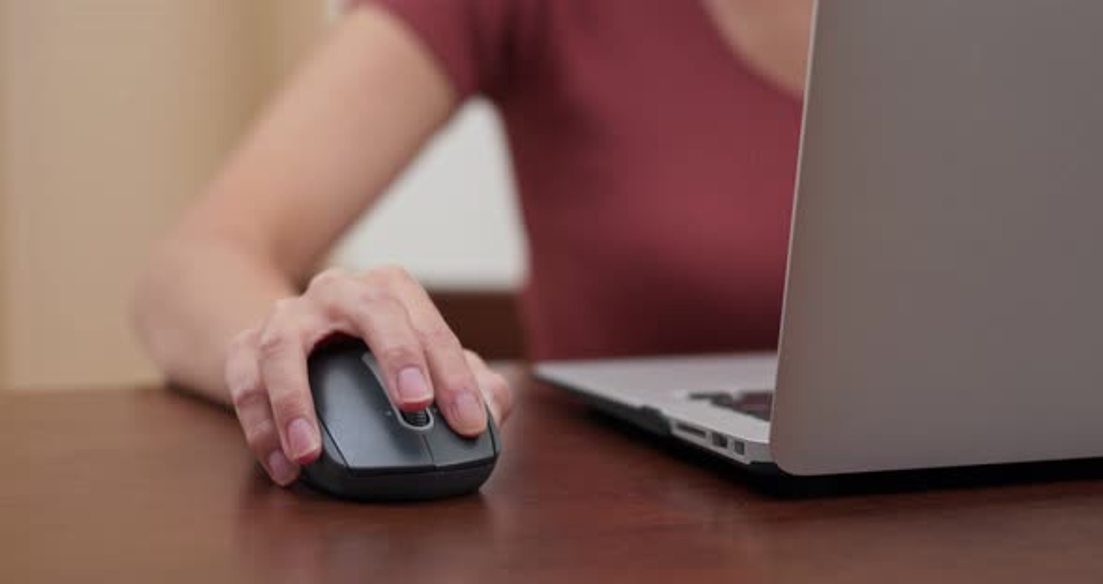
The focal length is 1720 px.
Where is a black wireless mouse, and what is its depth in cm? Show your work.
Pixel: (386, 437)
Edges: (311, 390), (477, 489)
Span in pixels = √((477 − 311)² + (489 − 390)²) = 193 px
Physical span ≈ 7.6 cm
Distance = focal length × physical span ÷ span in pixels = 1720 × 7.6 ÷ 193 = 67.7 cm
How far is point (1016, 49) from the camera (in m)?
0.630
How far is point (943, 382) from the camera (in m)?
0.654
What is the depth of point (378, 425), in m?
0.678
